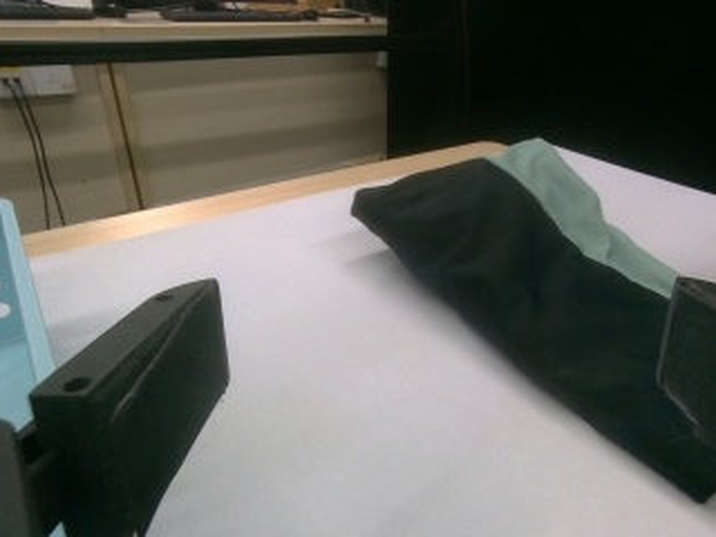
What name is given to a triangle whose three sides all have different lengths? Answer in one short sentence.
It is called a scalene triangle.
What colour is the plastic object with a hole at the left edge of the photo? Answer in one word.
Blue
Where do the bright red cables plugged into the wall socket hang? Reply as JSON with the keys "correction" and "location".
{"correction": "The cables are black, not bright red.", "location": "down the wall at the upper left"}
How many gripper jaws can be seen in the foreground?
Two gripper jaws can be seen, one on each side.
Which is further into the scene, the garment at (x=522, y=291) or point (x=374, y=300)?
point (x=374, y=300)
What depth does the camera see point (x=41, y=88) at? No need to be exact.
120 centimetres
